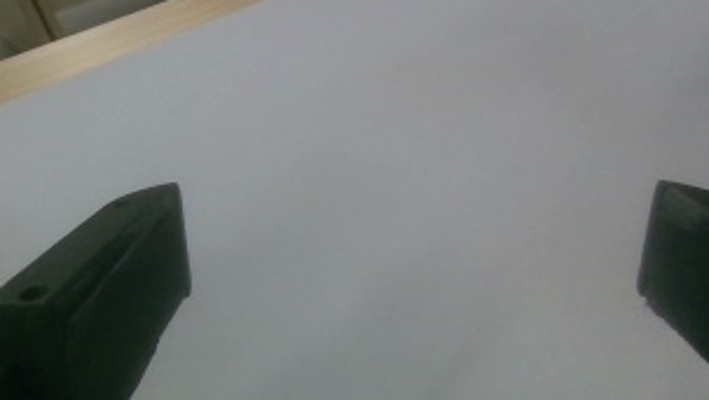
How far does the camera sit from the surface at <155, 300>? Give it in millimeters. 83 mm
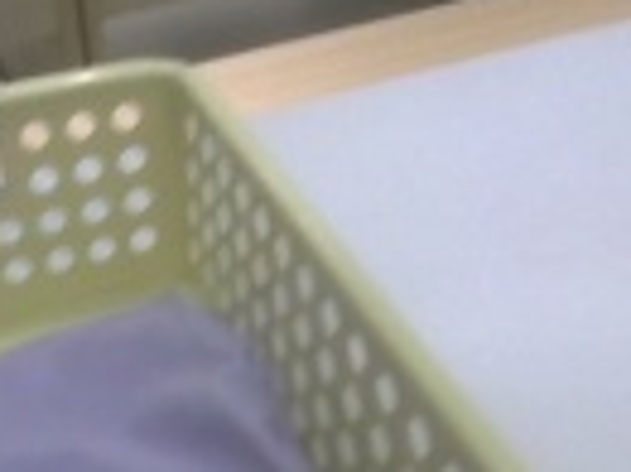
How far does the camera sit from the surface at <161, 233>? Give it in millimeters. 361 mm
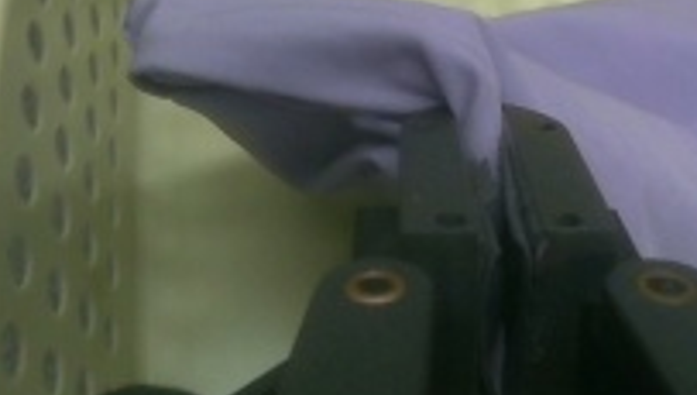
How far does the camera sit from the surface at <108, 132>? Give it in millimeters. 188 mm
